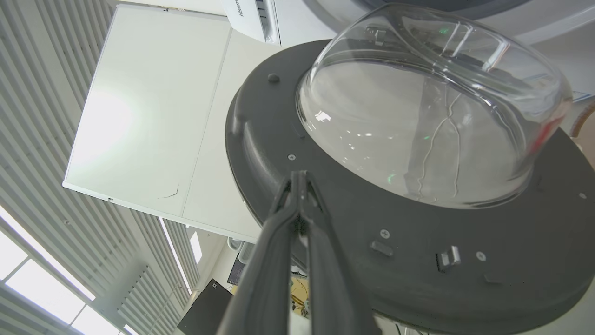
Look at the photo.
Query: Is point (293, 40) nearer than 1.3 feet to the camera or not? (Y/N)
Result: N
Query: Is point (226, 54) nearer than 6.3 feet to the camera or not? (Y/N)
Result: Y
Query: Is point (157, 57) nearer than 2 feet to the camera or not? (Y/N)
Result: N
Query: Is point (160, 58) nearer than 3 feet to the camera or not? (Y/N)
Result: N
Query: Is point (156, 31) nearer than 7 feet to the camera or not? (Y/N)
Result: Y
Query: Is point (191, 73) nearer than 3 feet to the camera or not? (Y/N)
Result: N
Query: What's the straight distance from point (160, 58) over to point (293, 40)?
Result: Just about 3.7 feet.
